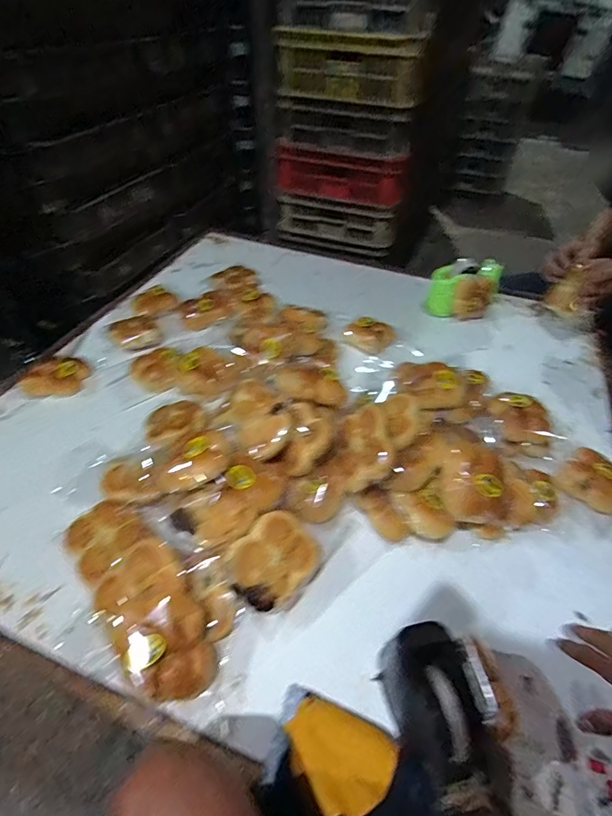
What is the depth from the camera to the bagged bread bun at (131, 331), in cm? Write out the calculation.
Edges: (107, 333), (162, 333)
Actual size across the view: about 12.6 cm
Apparent size = 162 - 107 = 55 px
Focal length: about 420 px
Depth = focal length * actual size / apparent size = 420 * 12.6 / 55 = 96.2 cm
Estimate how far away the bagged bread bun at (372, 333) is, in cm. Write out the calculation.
Edges: (348, 324), (390, 345)
Actual size across the view: about 11.2 cm
Apparent size = sqrt((390 - 348)^2 + (345 - 324)^2) = 47 px
Depth = focal length * actual size / apparent size = 420 * 11.2 / 47 = 100.1 cm
